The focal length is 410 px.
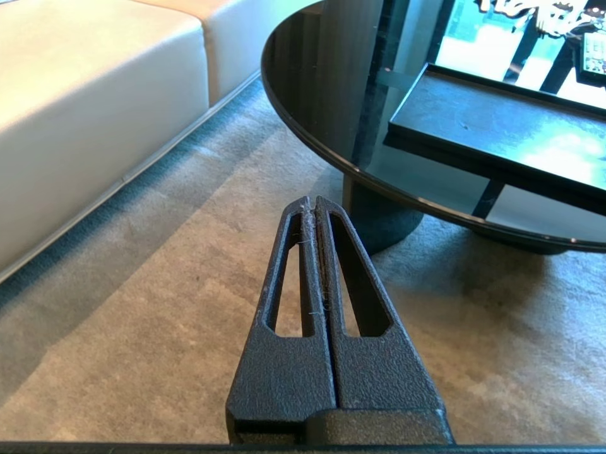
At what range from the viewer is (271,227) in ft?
3.603

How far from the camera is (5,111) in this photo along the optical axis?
26.68 inches

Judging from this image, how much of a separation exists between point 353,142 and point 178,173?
0.760 m

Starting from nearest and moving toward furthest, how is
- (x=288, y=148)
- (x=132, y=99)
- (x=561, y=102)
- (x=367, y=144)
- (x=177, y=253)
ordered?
(x=367, y=144)
(x=561, y=102)
(x=132, y=99)
(x=177, y=253)
(x=288, y=148)

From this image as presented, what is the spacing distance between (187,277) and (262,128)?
648mm

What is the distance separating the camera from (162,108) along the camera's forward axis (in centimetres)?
102.0

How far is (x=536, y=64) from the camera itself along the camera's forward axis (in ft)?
2.906

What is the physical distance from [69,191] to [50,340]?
32.0cm

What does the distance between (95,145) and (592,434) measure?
114.3cm

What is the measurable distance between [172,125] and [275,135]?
1.310 feet

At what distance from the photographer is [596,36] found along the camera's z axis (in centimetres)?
94.6

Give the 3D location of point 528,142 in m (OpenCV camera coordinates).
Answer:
(0.350, -0.131, 0.662)

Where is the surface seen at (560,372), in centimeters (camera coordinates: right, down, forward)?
(53.5, 30.3, 87.8)

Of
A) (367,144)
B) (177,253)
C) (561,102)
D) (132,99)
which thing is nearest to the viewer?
(367,144)

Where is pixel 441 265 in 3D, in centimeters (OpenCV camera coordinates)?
(34.6, 9.9, 105.2)

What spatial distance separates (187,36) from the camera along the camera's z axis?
101.1cm

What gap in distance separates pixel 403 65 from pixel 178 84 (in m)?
0.561

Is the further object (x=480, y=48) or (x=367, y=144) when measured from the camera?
(x=480, y=48)

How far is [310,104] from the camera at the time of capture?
27.89 inches

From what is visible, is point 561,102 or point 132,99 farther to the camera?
point 132,99

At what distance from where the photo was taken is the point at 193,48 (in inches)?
41.16

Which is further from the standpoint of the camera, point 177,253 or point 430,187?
point 177,253

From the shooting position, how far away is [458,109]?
2.357 ft
